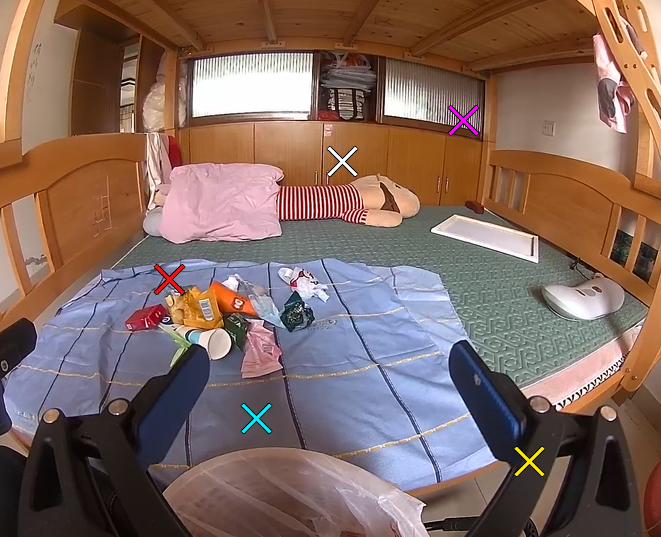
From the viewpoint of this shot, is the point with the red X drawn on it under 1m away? Yes.
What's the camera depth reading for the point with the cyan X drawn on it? ~0.37m.
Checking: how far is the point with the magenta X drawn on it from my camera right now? ~1.55m.
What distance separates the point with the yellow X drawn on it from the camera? ~0.04m.
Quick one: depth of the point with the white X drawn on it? ~1.55m.
